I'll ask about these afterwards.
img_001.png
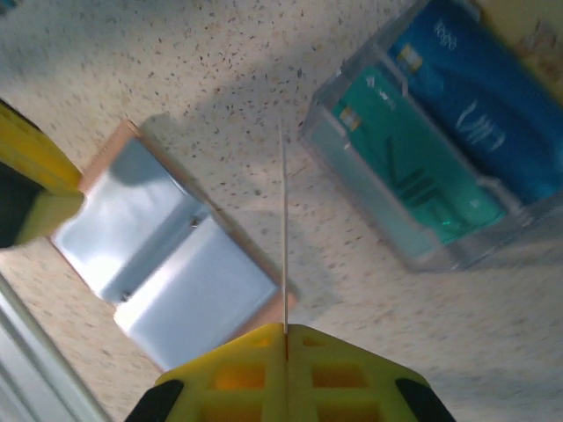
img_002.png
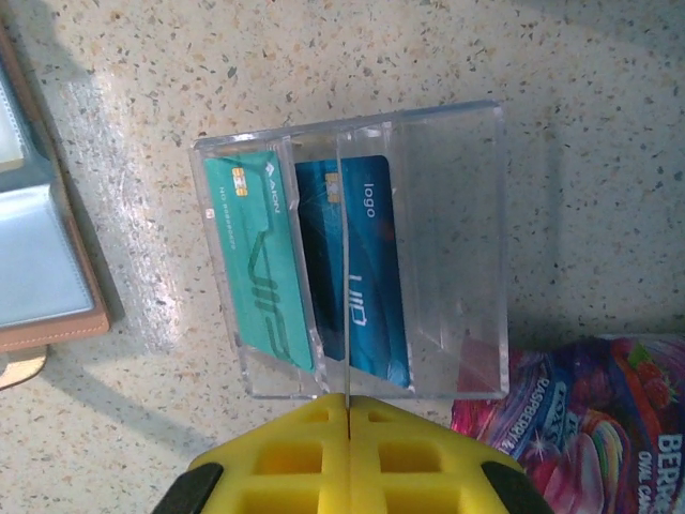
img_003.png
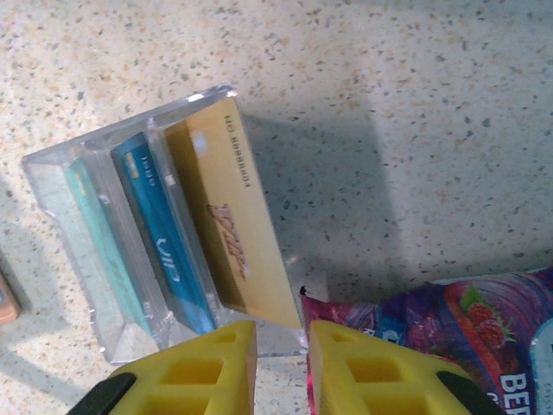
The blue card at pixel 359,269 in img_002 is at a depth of 15.4 centimeters.
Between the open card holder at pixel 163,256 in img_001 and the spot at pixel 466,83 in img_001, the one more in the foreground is the spot at pixel 466,83 in img_001.
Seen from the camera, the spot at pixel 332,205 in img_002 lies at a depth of 15.3 centimeters.
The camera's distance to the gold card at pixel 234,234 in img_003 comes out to 13.2 centimeters.
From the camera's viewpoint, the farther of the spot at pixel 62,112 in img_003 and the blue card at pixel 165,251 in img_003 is the spot at pixel 62,112 in img_003.
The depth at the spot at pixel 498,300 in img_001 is 18.7 centimeters.
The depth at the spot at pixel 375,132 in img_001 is 16.4 centimeters.
